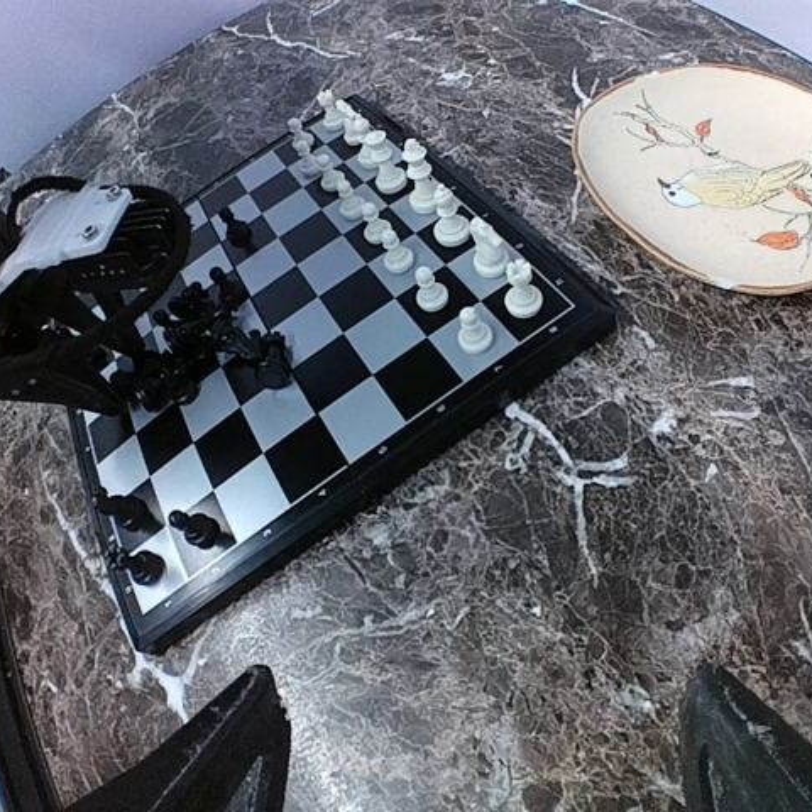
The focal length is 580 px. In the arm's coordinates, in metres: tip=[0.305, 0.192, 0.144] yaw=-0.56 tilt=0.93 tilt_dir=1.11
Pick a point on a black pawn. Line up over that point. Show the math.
Black pawn: at (202, 532)
Going straight down, the gripper lands at: (532, 693)
Error right in the picture ≈ -0.147 m
Error up in the picture ≈ 0.065 m
Picture right, in the arm's axes = (cos(yaw), sin(yaw)) = (cos(-0.56), sin(-0.56)) = (0.847, -0.531)
Picture up, in the arm's axes = (-sin(yaw), cos(yaw)) = (0.531, 0.847)
Move = error right * picture right + error up * picture up = -0.147 * (0.847, -0.531) + 0.065 * (0.531, 0.847) = (-0.090, 0.133) m
New position = tip + move = (0.305, 0.192) + (-0.090, 0.133) = (0.215, 0.325) m
Length of the move = sqrt((-0.090)^2 + 0.133^2) = 0.161 m
Already lined up (within 0.02 m)? 0.161 >= 0.02, so no
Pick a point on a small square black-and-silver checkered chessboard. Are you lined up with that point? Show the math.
Small square black-and-silver checkered chessboard: at (285, 464)
Going straight down, the gripper lands at: (532, 693)
Error right in the picture ≈ -0.109 m
Error up in the picture ≈ 0.099 m
Picture right, in the arm's axes = (cos(yaw), sin(yaw)) = (cos(-0.56), sin(-0.56)) = (0.847, -0.531)
Picture up, in the arm's axes = (-sin(yaw), cos(yaw)) = (0.531, 0.847)
Move = error right * picture right + error up * picture up = -0.109 * (0.847, -0.531) + 0.099 * (0.531, 0.847) = (-0.040, 0.142) m
New position = tip + move = (0.305, 0.192) + (-0.040, 0.142) = (0.265, 0.334) m
Length of the move = sqrt((-0.040)^2 + 0.142^2) = 0.148 m
Lined up (within 0.02 m)? 0.148 >= 0.02, so no
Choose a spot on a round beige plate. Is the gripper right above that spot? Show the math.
Round beige plate: at (746, 181)
Going straight down, the gripper lands at: (532, 693)
Error right in the picture ≈ 0.139 m
Error up in the picture ≈ 0.256 m
Picture right, in the arm's axes = (cos(yaw), sin(yaw)) = (cos(-0.56), sin(-0.56)) = (0.847, -0.531)
Picture up, in the arm's axes = (-sin(yaw), cos(yaw)) = (0.531, 0.847)
Move = error right * picture right + error up * picture up = 0.139 * (0.847, -0.531) + 0.256 * (0.531, 0.847) = (0.254, 0.143) m
New position = tip + move = (0.305, 0.192) + (0.254, 0.143) = (0.559, 0.335) m
Length of the move = sqrt(0.254^2 + 0.143^2) = 0.291 m
Lined up (within 0.02 m)? 0.291 >= 0.02, so no
